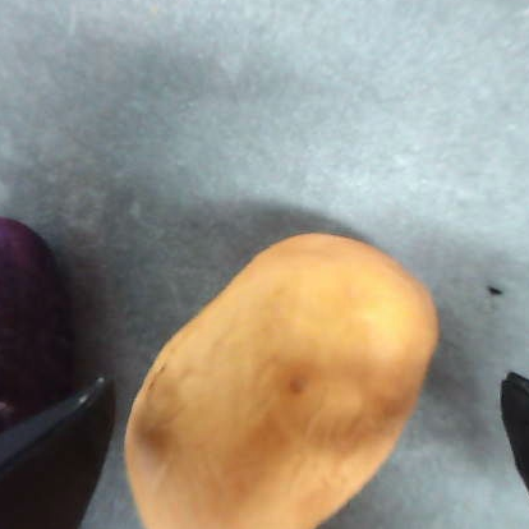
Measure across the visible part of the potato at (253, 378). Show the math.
Real size ~ 5.6 cm
Edge pixels: (194, 317), (361, 490)
Apparent size = sqrt((361 - 194)**2 + (490 - 317)**2) = 240 px
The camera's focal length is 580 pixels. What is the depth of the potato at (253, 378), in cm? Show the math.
Distance from the camera = focal length * real size / apparent size = 580 * 5.6 / 240 = 13.5 cm
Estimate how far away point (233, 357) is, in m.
0.128
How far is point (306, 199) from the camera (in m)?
0.179
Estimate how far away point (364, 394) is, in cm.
12.5
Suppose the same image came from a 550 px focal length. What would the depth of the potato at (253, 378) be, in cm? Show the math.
Distance from the camera = focal length * real size / apparent size = 550 * 5.6 / 240 = 12.8 cm
